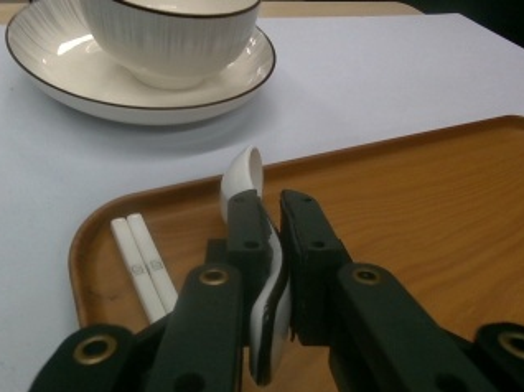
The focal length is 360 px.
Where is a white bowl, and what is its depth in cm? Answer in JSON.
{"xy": [175, 40], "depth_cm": 19.8}
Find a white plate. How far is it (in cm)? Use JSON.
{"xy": [55, 50], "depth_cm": 25.7}
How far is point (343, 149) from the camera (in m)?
0.25
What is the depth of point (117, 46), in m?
0.21
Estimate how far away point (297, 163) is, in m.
0.21
